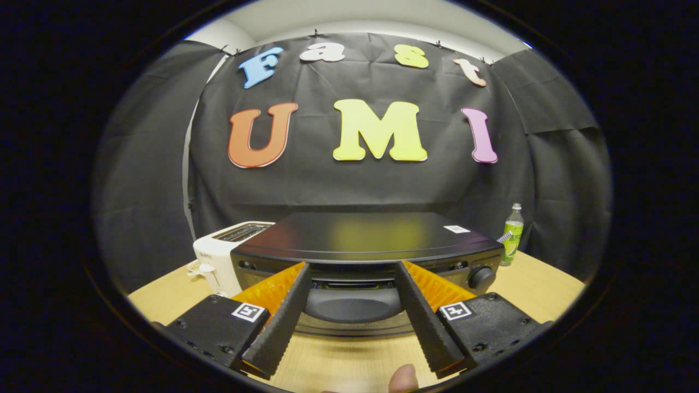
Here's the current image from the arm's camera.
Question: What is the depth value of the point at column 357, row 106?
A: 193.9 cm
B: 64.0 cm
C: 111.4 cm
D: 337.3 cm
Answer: B: 64.0 cm

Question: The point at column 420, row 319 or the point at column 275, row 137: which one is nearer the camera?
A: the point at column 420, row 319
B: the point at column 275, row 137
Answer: A: the point at column 420, row 319

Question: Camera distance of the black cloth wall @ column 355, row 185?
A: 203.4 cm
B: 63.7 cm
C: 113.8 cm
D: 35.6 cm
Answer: B: 63.7 cm

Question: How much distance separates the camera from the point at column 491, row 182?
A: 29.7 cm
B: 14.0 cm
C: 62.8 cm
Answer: C: 62.8 cm

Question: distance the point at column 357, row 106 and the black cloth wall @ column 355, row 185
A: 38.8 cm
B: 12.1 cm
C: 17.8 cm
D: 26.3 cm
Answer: A: 38.8 cm

